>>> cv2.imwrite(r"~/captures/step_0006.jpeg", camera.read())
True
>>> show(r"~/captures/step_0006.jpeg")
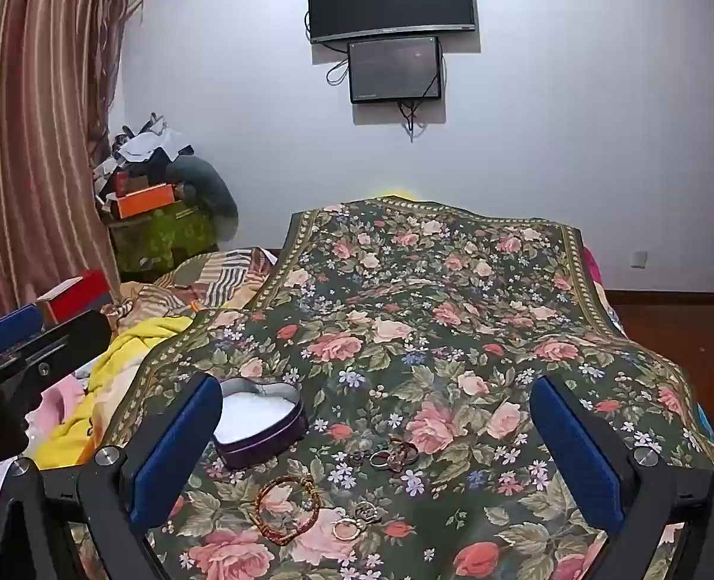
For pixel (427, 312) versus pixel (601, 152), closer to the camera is pixel (427, 312).
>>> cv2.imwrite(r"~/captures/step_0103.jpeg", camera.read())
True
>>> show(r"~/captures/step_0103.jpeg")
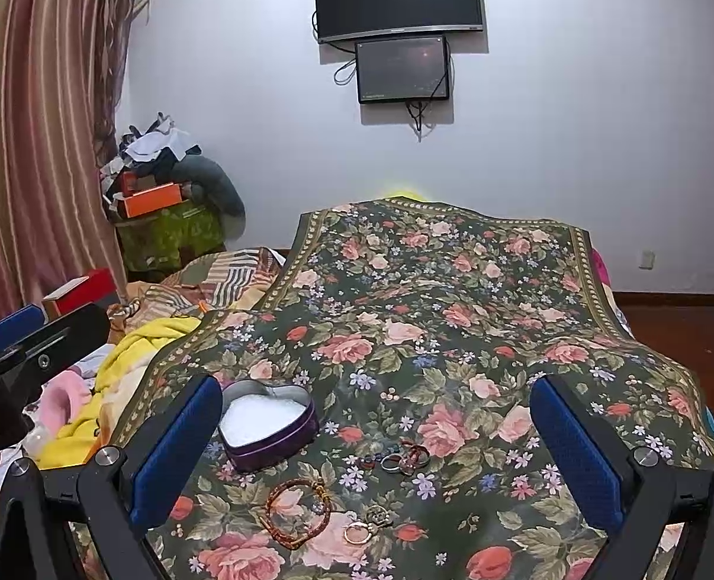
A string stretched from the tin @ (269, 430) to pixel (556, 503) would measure 0.25 m.
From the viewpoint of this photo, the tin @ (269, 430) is 0.31 m away.
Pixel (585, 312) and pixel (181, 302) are 1.05 m apart.
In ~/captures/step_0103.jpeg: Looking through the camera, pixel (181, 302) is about 1.01 m away.
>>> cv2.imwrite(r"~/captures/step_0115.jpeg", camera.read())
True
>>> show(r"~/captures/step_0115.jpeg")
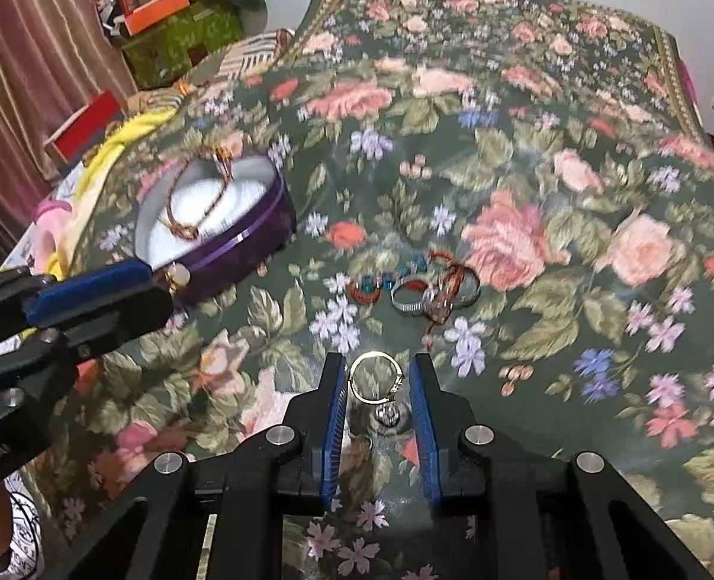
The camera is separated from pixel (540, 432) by 0.11 m.
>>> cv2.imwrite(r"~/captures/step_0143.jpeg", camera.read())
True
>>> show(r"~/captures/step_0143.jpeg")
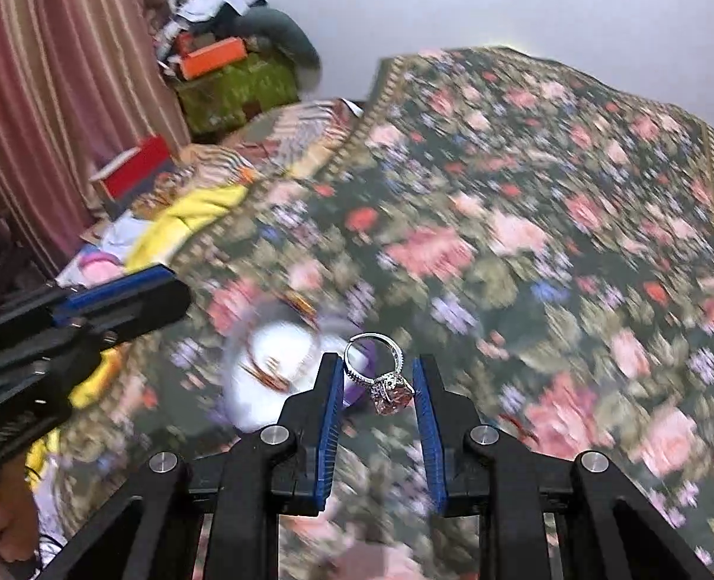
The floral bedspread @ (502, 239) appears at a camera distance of 0.27 m.
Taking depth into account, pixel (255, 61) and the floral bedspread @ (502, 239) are 1.56 m apart.
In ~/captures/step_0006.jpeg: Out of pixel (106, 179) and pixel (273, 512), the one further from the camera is pixel (106, 179).
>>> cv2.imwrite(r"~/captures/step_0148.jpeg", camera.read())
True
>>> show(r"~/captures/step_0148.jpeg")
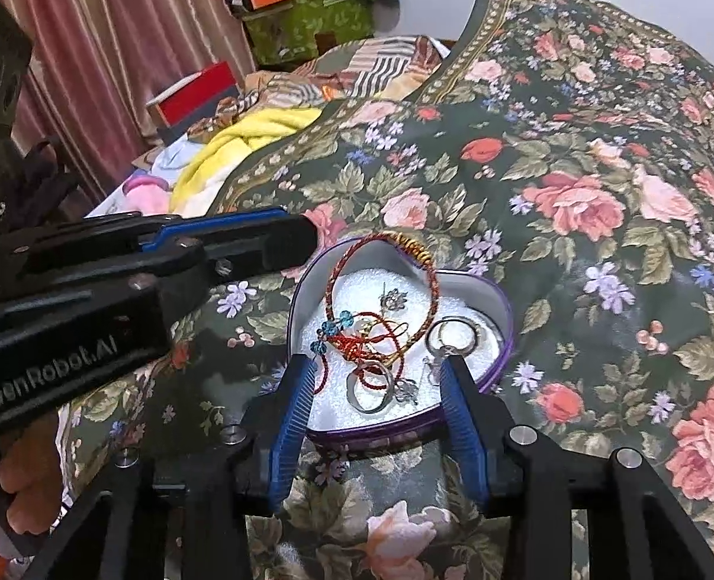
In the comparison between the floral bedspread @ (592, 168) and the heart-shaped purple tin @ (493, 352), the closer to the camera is the heart-shaped purple tin.
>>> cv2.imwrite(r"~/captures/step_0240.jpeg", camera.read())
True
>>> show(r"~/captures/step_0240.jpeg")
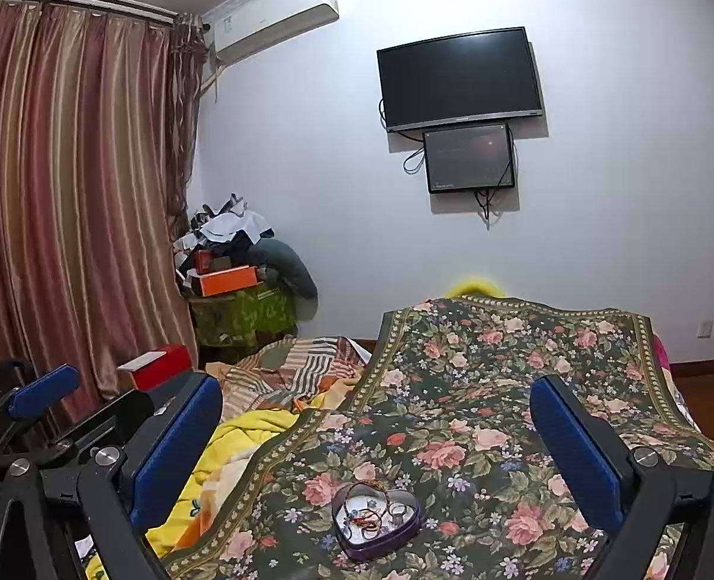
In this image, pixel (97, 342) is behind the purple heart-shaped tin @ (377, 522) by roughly 1.14 m.
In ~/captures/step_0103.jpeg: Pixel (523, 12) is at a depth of 1.11 m.
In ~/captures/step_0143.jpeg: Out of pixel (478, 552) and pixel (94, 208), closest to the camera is pixel (478, 552).
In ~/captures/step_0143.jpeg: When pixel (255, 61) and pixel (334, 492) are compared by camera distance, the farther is pixel (255, 61).
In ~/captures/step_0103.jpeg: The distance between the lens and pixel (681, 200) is 1.21 m.
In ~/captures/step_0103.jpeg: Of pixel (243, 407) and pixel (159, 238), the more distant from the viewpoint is pixel (159, 238).
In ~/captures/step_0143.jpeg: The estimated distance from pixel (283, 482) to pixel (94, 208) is 1.86 m.
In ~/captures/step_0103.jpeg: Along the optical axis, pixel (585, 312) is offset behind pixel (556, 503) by 0.46 m.
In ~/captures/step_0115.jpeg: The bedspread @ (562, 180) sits 0.17 m from the camera.
